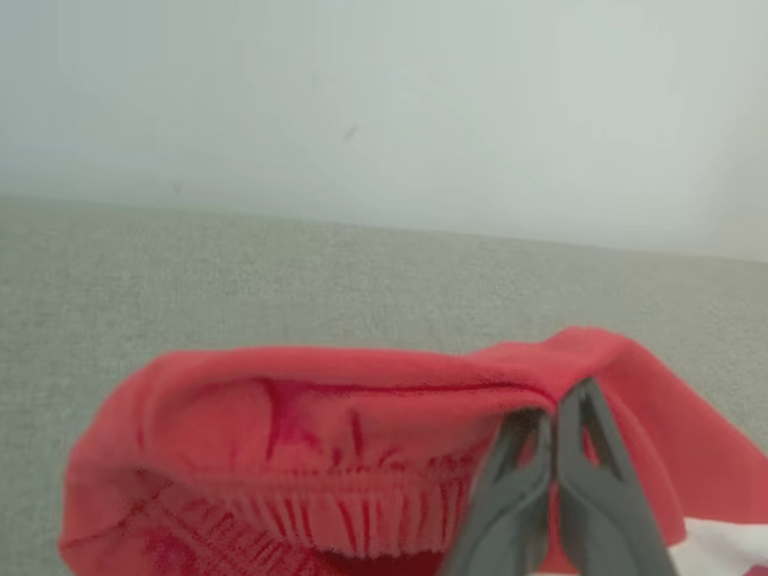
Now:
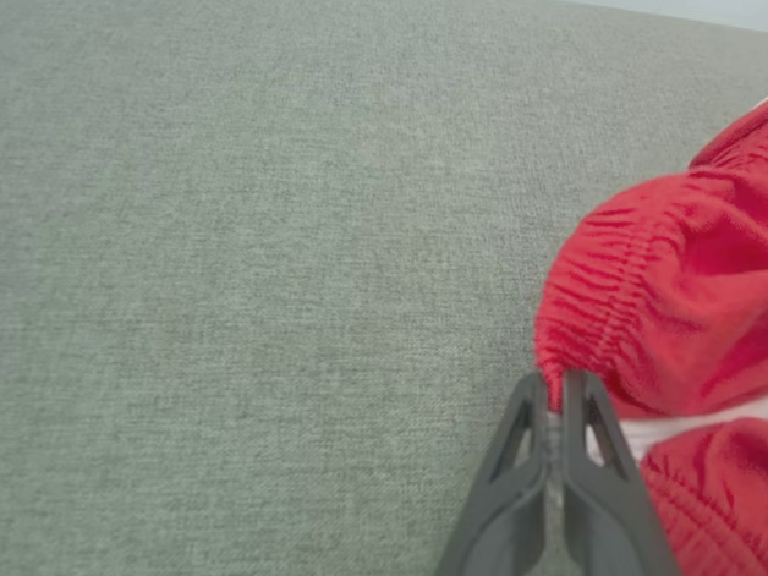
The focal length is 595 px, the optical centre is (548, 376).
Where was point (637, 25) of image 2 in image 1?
[220, 269]
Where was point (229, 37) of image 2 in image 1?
out of view
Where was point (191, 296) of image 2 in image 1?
out of view
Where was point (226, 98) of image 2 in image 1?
out of view
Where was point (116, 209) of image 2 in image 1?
out of view
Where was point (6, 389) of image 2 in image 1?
out of view
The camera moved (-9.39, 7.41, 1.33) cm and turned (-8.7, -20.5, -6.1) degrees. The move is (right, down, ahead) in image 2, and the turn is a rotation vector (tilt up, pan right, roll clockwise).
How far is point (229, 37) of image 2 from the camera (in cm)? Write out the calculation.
Same point in image 1: out of view, so can't triangulate
Estimated depth ≈ 23.7 cm
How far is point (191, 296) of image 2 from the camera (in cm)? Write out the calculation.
Same point in image 1: out of view, so can't triangulate
Estimated depth ≈ 16.2 cm
